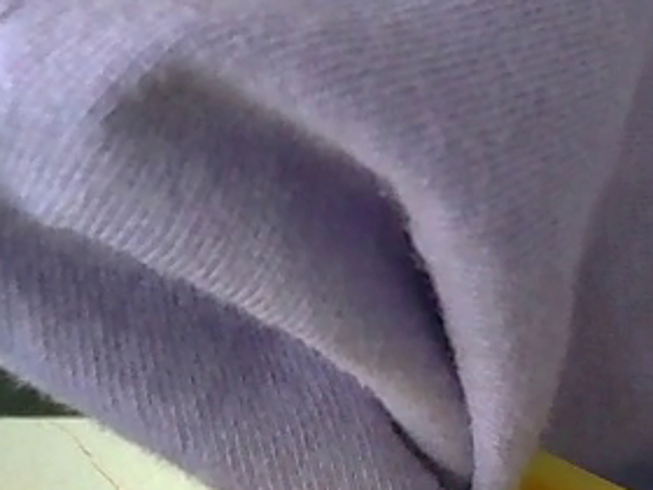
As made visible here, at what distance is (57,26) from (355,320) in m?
0.026

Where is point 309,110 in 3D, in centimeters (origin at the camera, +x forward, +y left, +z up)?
(5.6, 0.1, 0.8)

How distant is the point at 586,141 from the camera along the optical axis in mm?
65

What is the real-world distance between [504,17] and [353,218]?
0.017m

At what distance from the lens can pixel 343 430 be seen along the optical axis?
6.7 cm

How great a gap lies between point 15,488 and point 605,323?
0.315 m

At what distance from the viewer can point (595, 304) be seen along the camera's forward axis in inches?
3.44

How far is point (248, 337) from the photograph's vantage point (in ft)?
0.213

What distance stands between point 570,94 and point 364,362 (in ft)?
0.077

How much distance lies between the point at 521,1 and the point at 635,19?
0.013 m

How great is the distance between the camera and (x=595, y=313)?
88mm

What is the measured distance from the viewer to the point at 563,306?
0.224 feet

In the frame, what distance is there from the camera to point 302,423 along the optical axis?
0.217 ft

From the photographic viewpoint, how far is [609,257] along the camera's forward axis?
0.086 metres

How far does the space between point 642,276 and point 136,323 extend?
1.97 inches

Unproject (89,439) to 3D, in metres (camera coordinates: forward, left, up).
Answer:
(0.347, 0.082, -0.068)

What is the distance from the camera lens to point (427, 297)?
0.066 metres

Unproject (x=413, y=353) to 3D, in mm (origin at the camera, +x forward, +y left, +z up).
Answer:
(64, -6, -7)
